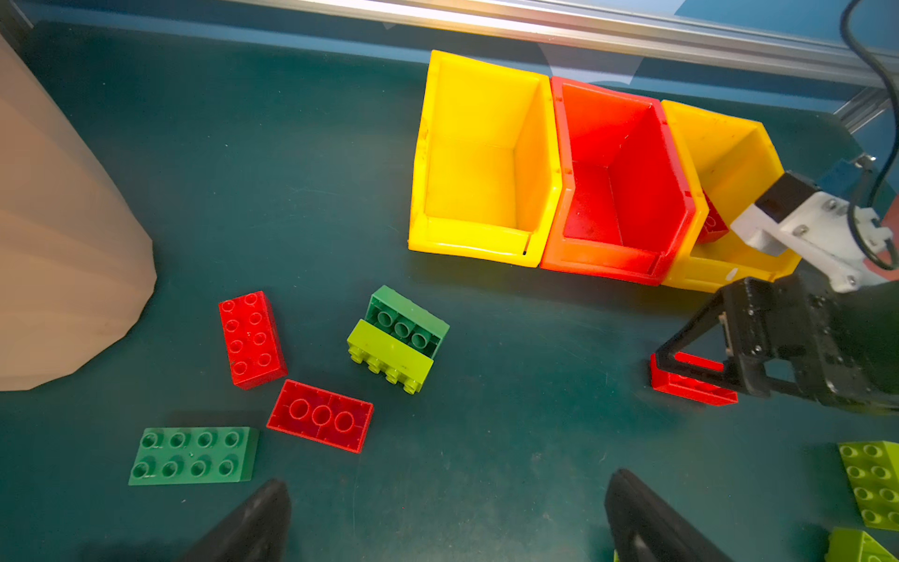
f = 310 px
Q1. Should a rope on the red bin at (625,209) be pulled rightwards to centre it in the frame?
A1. no

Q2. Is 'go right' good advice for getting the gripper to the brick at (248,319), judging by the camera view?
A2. no

